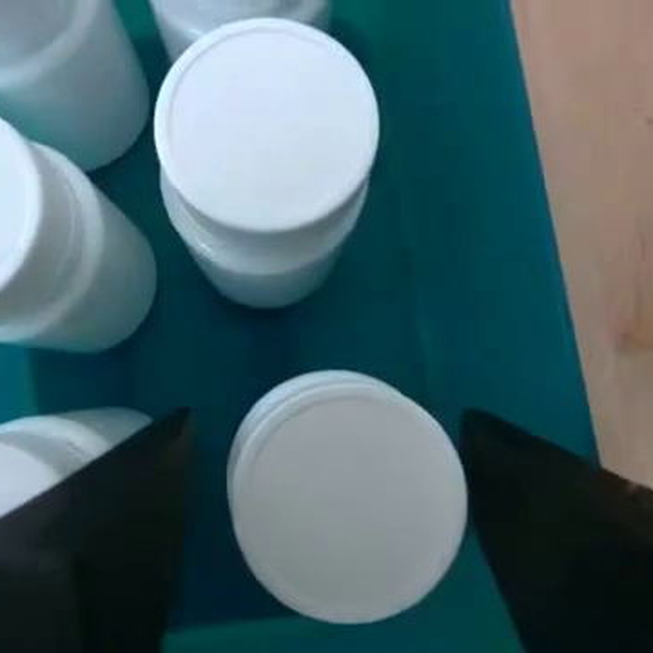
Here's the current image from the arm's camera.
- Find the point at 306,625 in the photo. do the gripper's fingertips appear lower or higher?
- In the photo, the gripper's fingertips appear higher than the point at 306,625.
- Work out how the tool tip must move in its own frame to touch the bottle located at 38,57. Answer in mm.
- Go 56 millimeters left, 67 millimeters up and 27 millimeters forward.
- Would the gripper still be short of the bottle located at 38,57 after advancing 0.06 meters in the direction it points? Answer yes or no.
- no
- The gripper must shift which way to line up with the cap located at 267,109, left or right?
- Easy: left.
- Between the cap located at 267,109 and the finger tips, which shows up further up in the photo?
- In the photo, the cap located at 267,109 appears further up.
